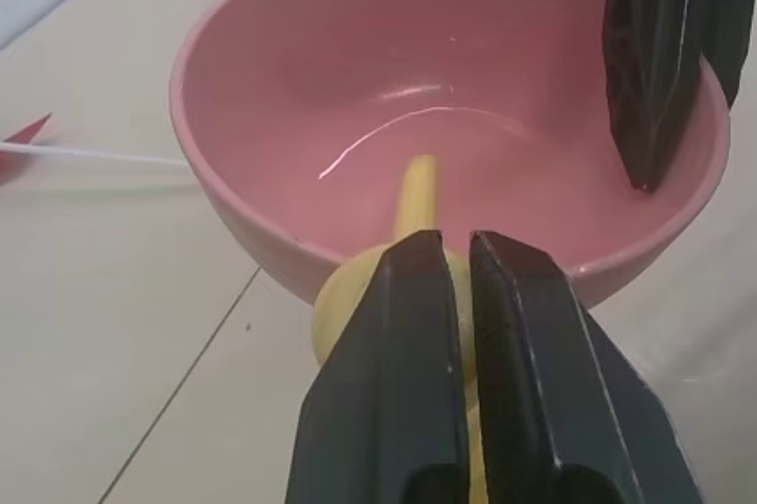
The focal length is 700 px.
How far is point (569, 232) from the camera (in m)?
0.18
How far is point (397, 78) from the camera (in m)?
0.22
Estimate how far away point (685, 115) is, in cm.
16.2
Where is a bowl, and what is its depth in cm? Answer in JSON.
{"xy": [429, 88], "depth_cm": 21.8}
